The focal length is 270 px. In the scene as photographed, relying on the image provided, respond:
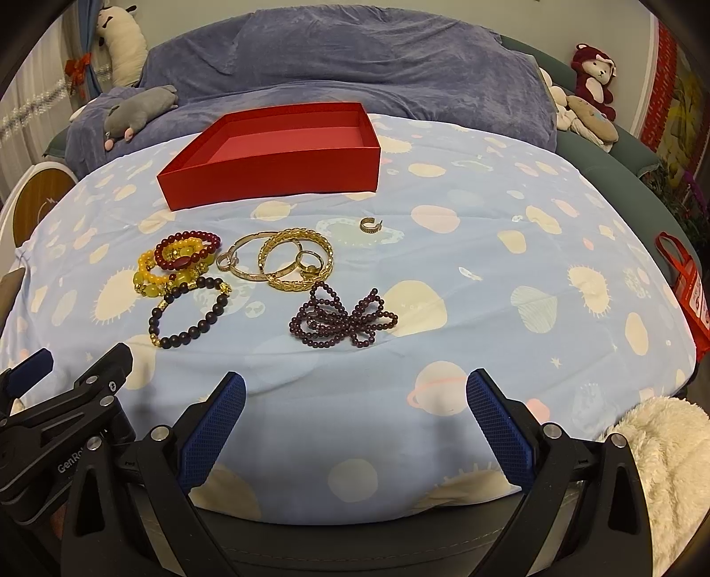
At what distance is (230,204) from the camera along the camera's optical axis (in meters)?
0.252

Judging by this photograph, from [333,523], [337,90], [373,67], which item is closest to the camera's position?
[333,523]

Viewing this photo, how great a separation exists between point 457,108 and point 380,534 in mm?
1130

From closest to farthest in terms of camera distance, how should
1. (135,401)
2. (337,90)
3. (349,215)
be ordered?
(135,401) < (349,215) < (337,90)

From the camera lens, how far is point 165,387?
0.136m

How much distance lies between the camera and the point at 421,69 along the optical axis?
90.7 centimetres

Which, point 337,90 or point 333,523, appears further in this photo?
point 337,90

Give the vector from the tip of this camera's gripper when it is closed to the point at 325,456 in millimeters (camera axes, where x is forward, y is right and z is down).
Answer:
(-8, -16, 42)

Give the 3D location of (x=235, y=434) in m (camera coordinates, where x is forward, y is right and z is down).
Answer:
(0.125, -0.065, 0.073)

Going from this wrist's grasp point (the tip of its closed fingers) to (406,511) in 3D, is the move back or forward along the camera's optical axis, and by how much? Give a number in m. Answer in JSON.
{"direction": "back", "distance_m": 0.022}

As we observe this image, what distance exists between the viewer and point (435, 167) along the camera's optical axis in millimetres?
317

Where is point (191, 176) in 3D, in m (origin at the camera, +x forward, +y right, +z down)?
(0.224, -0.169, -0.125)

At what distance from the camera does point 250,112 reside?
36.2 centimetres

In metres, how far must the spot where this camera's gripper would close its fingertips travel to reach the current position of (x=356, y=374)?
0.021

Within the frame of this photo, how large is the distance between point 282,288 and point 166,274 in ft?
0.370

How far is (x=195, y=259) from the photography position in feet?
0.621

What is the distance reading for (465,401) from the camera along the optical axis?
0.457 feet

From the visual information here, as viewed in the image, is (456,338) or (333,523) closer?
(333,523)

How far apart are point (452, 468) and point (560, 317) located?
14.9cm

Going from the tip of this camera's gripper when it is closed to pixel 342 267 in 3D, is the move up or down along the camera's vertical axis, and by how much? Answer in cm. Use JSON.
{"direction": "up", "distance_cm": 5.9}

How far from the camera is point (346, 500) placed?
0.109m

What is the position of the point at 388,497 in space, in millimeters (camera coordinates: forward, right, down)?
(110, 16, 98)

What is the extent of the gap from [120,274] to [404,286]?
0.261m

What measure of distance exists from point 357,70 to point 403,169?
3.489ft

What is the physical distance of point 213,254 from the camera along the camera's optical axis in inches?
8.11

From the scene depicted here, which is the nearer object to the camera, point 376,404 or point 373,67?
point 376,404

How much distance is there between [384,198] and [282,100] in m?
0.837
